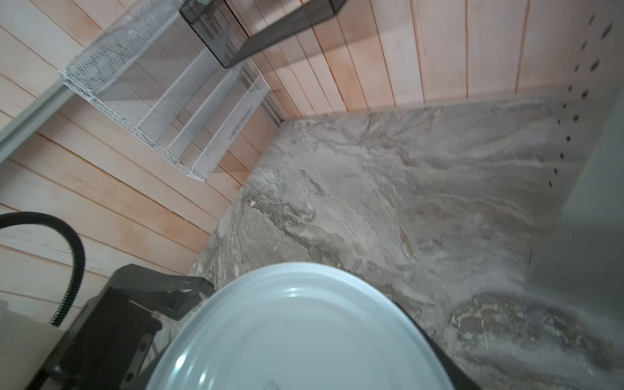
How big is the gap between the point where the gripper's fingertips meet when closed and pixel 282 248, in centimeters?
38.2

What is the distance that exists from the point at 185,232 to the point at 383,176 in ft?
1.91

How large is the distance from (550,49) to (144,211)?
0.87m

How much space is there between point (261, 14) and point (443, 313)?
26.12 inches

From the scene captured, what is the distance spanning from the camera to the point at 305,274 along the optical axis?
0.08m

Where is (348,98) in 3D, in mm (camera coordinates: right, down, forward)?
(141, -238, 597)

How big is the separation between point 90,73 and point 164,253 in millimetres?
440

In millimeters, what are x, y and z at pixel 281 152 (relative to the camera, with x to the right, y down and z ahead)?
(-47, -112, 675)

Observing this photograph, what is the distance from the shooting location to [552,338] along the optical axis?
21.5cm

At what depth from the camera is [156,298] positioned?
18.0 centimetres

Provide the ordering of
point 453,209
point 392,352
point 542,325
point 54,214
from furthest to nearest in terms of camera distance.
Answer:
point 54,214 → point 453,209 → point 542,325 → point 392,352

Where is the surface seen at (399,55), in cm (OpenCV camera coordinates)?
(21.1, -26.0, 44.4)

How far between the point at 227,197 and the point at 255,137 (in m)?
0.22

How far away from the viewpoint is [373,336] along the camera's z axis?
0.07 meters

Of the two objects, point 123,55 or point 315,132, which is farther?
point 315,132

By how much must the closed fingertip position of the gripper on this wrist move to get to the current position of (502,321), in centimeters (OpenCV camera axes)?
(22.8, 8.3, 14.5)

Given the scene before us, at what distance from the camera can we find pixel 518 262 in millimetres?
255

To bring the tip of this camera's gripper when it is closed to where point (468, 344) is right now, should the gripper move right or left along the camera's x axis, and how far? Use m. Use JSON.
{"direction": "right", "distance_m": 0.194}

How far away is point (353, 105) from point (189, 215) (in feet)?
1.87

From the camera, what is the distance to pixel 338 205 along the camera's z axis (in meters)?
0.45

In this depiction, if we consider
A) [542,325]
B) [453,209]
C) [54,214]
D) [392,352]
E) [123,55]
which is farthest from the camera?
[54,214]

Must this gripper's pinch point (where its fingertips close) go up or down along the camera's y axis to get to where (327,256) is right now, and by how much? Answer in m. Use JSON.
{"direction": "down", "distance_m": 0.063}

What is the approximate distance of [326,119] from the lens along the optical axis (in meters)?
0.64

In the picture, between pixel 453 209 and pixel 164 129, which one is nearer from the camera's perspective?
pixel 453 209

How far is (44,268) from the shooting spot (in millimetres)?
469

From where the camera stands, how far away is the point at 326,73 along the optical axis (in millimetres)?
570

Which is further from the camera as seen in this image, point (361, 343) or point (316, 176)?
point (316, 176)
